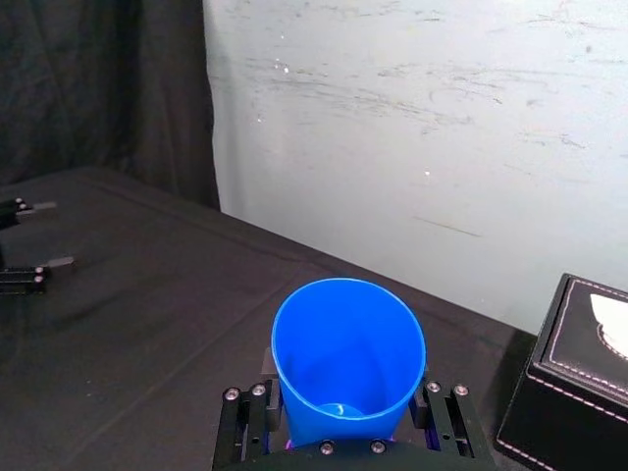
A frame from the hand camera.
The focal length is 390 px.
### What margin of depth does the surface at (262, 224) have over the surface at (98, 367)? (Unit: centimetres) Reply in plain English.
64.2 cm behind.

### How much is the distance from the surface at (194, 26) to the surface at (570, 369)? (Unit: centimetres) Reply in plain English.
Looks like 81.0 cm.

### How far does the surface at (179, 307) lie from the point of view of this shot? (Unit: centimetres) Reply in plain English.
Close to 42.9 cm.

### Camera-to-surface at (238, 255) range? (Unit: centimetres) Reply in plain English.
51.8 cm, roughly.

### Can you tell how far the surface at (31, 131) is from the camera? (Unit: centimetres) Reply in plain English.
Maybe 69.2 cm.

### distance from camera to the surface at (570, 369)? (Unit: centimetres) Reply in plain English.
Close to 24.0 cm.

### camera to the surface at (194, 26) distance pls
(Unit: centimetres) Reply in plain English.
I'd estimate 74.2 cm.

